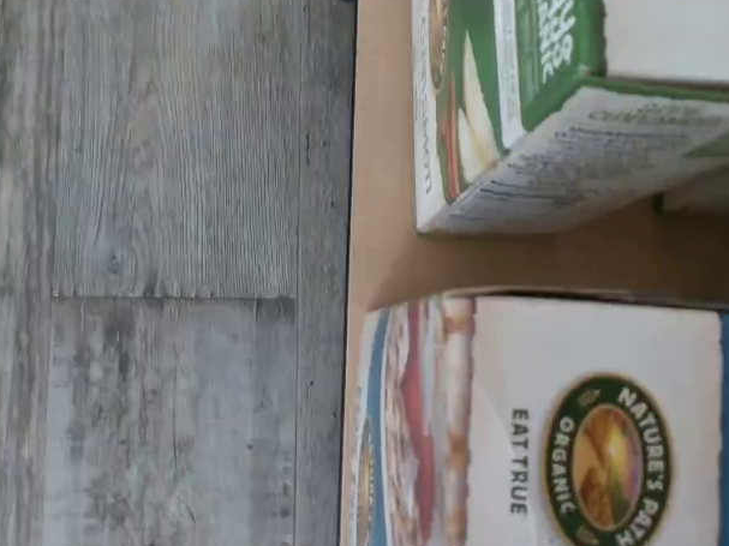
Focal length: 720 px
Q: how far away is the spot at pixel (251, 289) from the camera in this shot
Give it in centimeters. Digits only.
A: 39.9
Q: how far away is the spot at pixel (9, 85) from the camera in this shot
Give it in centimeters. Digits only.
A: 40.6
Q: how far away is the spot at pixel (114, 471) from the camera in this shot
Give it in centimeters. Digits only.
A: 38.8
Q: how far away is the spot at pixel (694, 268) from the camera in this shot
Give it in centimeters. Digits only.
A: 32.5
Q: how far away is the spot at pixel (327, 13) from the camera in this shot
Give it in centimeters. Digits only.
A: 41.6
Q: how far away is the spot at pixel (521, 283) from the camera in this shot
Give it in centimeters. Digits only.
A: 32.2
